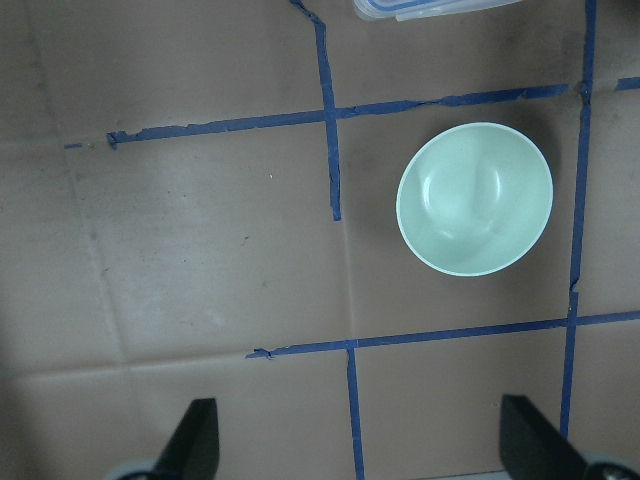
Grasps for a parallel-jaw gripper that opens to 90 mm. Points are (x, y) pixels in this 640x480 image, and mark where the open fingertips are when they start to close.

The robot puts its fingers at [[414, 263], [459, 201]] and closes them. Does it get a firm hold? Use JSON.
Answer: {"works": true}

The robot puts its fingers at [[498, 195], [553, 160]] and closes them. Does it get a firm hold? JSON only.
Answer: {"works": true}

